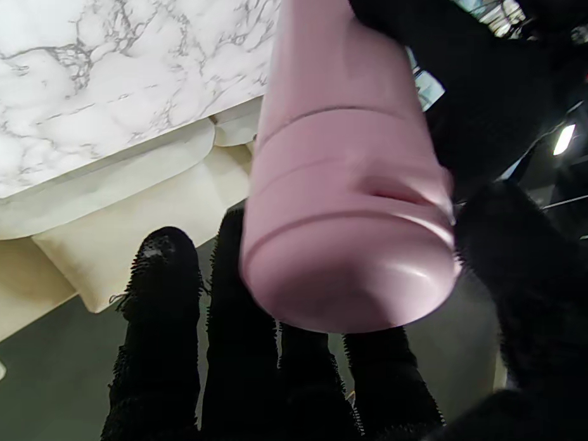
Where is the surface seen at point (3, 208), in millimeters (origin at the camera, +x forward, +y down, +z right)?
(502, -16, -401)

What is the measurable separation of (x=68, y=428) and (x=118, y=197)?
1.146 feet

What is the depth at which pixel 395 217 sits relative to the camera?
3.19 inches

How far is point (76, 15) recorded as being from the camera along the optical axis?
9.11 inches

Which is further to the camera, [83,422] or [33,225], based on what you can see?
[33,225]

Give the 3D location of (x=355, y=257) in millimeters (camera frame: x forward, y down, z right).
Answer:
(81, 9, 15)

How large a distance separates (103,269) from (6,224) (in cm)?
14.0

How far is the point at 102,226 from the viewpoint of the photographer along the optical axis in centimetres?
59.7

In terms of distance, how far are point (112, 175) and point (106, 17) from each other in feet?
1.32

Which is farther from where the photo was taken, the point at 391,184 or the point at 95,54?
the point at 95,54

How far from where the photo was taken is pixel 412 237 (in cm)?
8.1

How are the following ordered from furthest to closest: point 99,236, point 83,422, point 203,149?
point 203,149 > point 99,236 > point 83,422

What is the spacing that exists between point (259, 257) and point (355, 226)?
25mm

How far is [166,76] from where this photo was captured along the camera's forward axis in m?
0.38

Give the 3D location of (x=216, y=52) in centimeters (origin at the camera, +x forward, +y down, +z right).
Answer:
(38.8, -18.4, -8.4)

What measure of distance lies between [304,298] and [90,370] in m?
0.56

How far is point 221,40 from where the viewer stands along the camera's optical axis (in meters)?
0.37

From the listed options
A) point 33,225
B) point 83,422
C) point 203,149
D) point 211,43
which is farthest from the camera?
point 203,149

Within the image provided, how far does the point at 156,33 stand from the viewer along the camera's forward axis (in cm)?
30.0

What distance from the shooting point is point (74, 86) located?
0.976ft

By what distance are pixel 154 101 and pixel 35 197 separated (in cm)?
26.4

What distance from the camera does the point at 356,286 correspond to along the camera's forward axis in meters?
0.08
